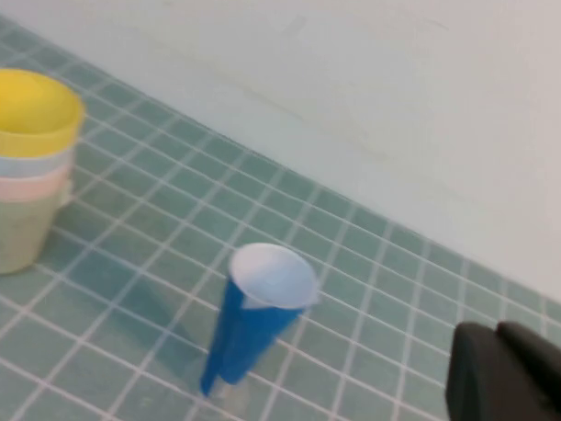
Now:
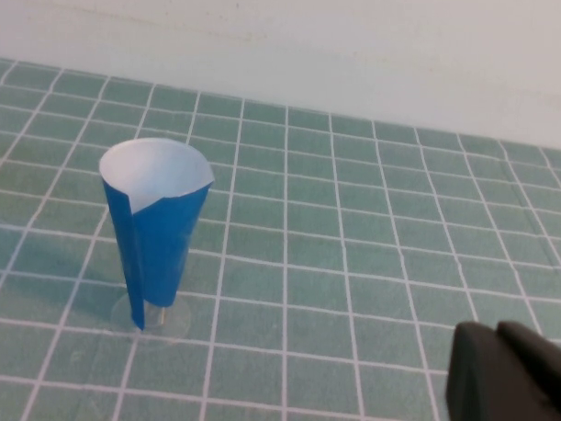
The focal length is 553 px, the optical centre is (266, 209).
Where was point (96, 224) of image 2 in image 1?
[196, 283]
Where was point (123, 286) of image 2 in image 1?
[202, 350]
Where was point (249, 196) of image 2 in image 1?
[331, 301]
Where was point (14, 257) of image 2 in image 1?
[123, 292]
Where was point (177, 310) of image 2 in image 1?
[240, 389]
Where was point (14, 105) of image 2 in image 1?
[160, 153]
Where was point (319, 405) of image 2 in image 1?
out of view
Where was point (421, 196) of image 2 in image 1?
hidden
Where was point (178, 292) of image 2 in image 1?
[245, 372]
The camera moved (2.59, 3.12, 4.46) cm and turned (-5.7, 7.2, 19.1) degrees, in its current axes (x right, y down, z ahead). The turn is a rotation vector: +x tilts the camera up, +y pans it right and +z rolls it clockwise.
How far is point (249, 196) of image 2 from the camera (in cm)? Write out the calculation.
Match in image 1: (331, 301)
Lens distortion: small
With the camera's turn undone = (331, 301) rotated by (5.7, -7.2, -19.1) degrees = (279, 231)
Parallax in y = 231 - 196 = 35 px
Pixels from centre = 231 - 209 = 22 px
Depth = (focal length × move down - pixels from centre × move ahead) / parallax = (553 × 3.12 - 22 × 4.46) / 35 = (1725.36 - 98.12) / 35 = 1627.24 / 35 = 46.5 cm
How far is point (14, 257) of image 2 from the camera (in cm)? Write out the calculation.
Match in image 1: (123, 292)
Lens distortion: small
With the camera's turn undone = (123, 292) rotated by (5.7, -7.2, -19.1) degrees = (77, 294)
Parallax in x = 77 - 14 = 63 px
Pixels from centre = 77 - 266 = -189 px
Depth = (focal length × move right - pixels from centre × move ahead) / parallax = (553 × 2.59 - (-189) × 4.46) / 63 = (1432.27 - (-842.94)) / 63 = 2275.21 / 63 = 36.1 cm
